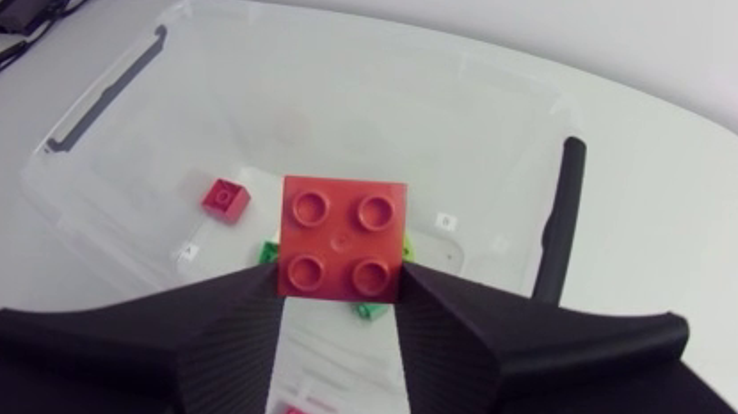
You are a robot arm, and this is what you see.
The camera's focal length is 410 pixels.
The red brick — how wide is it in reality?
0.031m
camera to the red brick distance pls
0.101m
